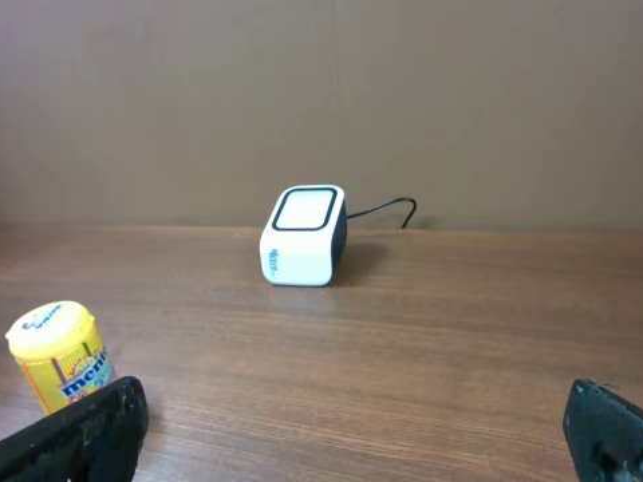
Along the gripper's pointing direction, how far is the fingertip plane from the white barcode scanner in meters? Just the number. 0.386
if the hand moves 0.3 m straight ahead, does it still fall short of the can Nope
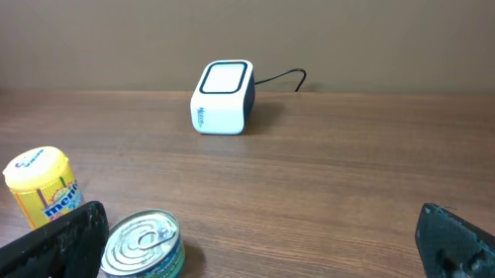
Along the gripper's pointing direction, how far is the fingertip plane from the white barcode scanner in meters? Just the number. 0.386
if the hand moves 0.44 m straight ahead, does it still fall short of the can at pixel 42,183 Nope
